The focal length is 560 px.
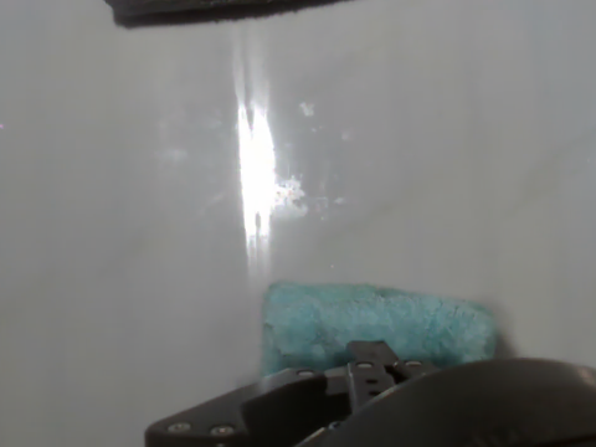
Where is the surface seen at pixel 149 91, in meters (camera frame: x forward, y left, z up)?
(0.353, 0.094, 0.084)

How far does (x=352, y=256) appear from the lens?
0.354 meters

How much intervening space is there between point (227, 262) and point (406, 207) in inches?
4.63

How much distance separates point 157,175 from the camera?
0.351 metres

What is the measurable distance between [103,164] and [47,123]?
0.144 ft

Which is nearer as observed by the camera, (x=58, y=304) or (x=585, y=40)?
(x=58, y=304)

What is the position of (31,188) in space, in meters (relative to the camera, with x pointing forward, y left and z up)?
(0.347, 0.167, 0.022)

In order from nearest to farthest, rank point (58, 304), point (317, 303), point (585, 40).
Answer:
1. point (317, 303)
2. point (58, 304)
3. point (585, 40)

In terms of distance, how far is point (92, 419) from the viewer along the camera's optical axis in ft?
1.117

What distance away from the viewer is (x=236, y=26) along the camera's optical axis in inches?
14.09

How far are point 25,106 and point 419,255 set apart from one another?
26.5 centimetres

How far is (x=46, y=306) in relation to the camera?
0.343 m

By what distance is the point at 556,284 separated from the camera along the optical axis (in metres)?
0.358

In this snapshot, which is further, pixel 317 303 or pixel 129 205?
pixel 129 205

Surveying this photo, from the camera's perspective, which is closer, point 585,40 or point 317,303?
point 317,303

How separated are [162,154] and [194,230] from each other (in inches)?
2.06

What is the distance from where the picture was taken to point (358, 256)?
354mm

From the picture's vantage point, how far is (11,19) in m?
0.352

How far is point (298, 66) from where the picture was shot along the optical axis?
35.8cm

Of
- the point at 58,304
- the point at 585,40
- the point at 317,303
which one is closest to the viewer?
the point at 317,303

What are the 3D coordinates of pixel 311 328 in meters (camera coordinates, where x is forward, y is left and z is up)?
(0.300, -0.007, -0.056)

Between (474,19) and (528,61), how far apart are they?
0.141 feet

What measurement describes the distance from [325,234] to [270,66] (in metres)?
0.112
